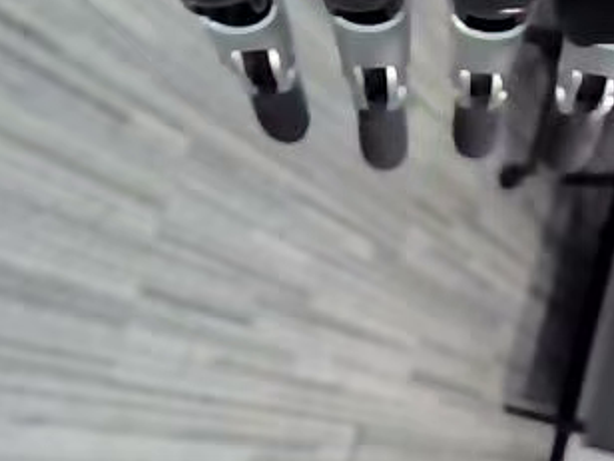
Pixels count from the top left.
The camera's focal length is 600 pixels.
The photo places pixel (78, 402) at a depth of 0.731 m.
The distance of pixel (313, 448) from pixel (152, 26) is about 0.656 m.
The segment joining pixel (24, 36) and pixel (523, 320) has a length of 1.248 m.
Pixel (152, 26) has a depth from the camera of 0.784 m.
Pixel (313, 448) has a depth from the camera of 0.991 m.
